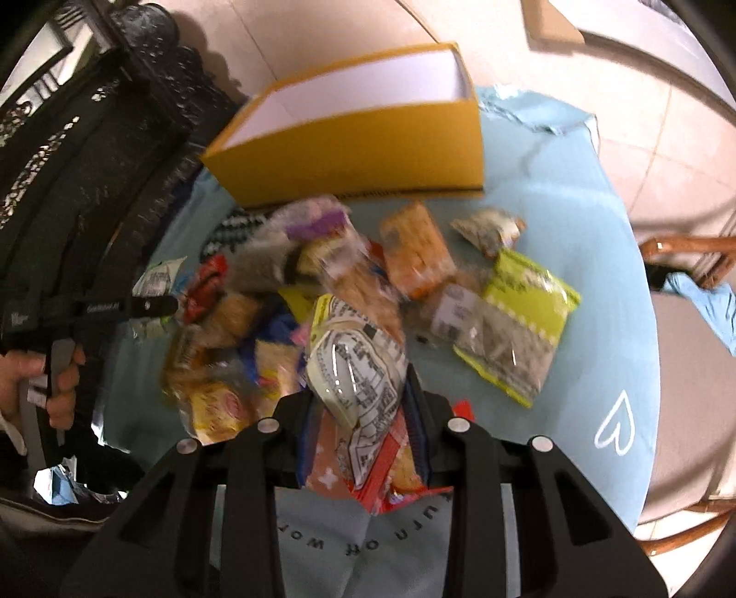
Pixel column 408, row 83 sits 33.8 cm from the camera.
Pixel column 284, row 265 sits 19.5 cm from the camera.
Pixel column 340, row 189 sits 30.5 cm from the camera.
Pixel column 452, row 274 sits 19.8 cm from the camera.
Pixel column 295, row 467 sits 6.3 cm from the camera.
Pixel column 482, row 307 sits 19.4 cm from the camera.
